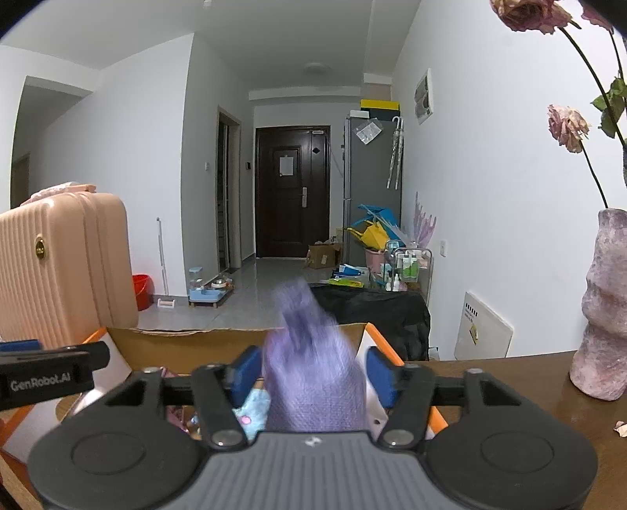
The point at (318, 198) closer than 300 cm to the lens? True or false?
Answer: false
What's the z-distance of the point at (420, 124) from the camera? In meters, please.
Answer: 1.83 m
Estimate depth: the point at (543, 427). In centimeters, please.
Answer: 5 cm
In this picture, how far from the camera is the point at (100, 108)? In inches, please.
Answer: 81 in
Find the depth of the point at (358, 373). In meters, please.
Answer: 0.12 m
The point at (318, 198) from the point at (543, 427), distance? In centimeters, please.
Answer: 453 cm
